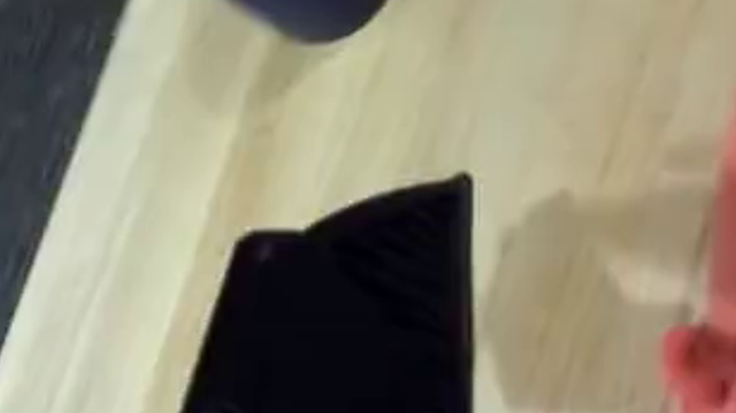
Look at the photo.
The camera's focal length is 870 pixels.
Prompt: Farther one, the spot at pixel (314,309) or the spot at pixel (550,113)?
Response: spot at pixel (550,113)

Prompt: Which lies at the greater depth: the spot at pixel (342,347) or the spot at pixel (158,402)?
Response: spot at pixel (158,402)

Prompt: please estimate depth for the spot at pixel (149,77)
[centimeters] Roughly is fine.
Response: 42

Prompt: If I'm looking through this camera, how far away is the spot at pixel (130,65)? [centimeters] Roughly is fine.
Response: 43

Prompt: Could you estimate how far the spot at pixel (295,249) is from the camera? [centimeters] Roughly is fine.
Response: 17

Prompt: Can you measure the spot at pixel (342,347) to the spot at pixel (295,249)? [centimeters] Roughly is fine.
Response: 3

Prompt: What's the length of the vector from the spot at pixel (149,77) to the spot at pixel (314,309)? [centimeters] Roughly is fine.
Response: 29

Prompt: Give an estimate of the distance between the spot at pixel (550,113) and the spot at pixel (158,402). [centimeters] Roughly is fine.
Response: 21

